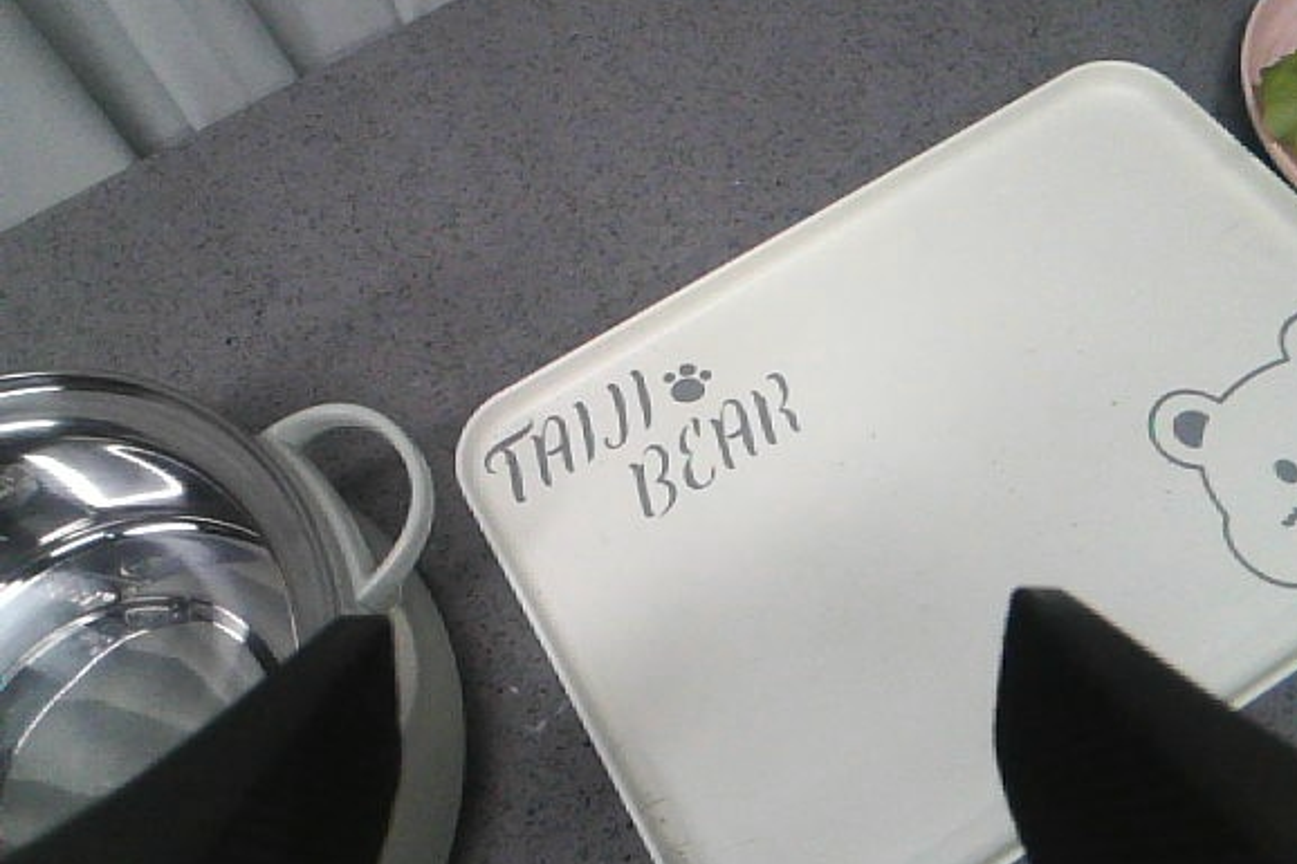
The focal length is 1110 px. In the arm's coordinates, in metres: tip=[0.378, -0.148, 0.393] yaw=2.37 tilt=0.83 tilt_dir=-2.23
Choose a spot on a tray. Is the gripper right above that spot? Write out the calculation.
Tray: at (1073, 357)
Going straight down, the gripper lands at: (779, 845)
Gap right in the picture ≈ 0.132 m
Gap up in the picture ≈ 0.194 m
Picture right, in the arm's axes = (cos(yaw), sin(yaw)) = (cos(2.37), sin(2.37)) = (-0.717, 0.697)
Picture up, in the arm's axes = (-sin(yaw), cos(yaw)) = (-0.697, -0.717)
Move = gap right · picture right + gap up · picture up = 0.132 · (-0.717, 0.697) + 0.194 · (-0.697, -0.717) = (-0.230, -0.047) m
Target = tip + move = (0.378, -0.148) + (-0.230, -0.047) = (0.148, -0.195) m
Distance to move = √((-0.230)² + (-0.047)²) = 0.235 m
Lined up (within 0.02 m)? 0.235 ≥ 0.02, so no
